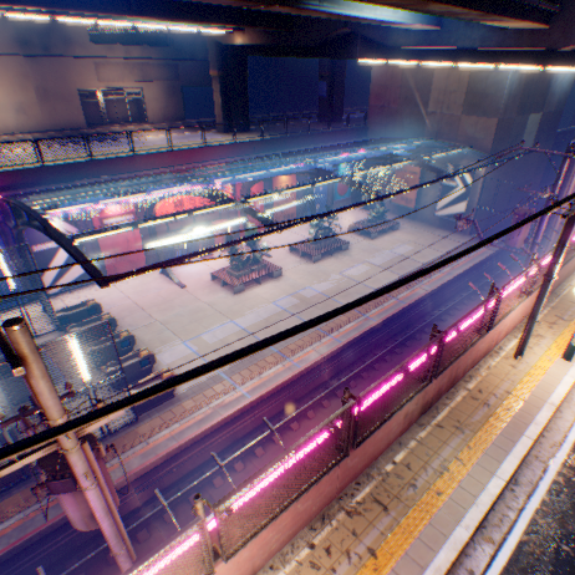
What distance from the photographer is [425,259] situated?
3003 cm

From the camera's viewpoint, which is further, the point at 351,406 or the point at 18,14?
the point at 18,14

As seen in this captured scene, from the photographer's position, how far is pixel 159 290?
25.8 m

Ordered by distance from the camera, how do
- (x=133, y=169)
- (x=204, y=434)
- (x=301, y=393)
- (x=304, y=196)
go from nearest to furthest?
(x=204, y=434) → (x=301, y=393) → (x=133, y=169) → (x=304, y=196)

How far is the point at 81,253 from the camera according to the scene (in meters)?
13.6

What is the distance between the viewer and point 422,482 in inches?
266

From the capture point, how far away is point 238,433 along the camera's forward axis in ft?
55.0

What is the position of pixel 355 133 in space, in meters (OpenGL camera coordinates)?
(6.40, 13.90, -38.05)

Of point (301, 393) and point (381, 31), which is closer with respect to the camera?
point (301, 393)

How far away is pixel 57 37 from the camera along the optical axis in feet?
128

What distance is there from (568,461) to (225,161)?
1076 inches

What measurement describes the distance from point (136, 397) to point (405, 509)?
255 inches

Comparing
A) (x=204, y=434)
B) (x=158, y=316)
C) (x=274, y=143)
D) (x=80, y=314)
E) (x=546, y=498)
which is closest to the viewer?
(x=546, y=498)

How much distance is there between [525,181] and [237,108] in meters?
28.9

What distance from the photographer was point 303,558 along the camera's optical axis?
568cm

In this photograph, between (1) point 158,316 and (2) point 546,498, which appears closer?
(2) point 546,498

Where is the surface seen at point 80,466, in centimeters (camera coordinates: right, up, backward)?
(-279, -244, -537)

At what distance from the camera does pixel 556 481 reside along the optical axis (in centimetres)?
692

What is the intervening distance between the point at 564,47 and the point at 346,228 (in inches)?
782

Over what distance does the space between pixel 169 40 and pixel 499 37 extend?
36.8m

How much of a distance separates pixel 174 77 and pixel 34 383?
4915cm

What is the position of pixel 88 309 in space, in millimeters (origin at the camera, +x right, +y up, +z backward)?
(-10401, -1300, -21832)

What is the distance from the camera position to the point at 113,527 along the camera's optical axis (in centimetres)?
615
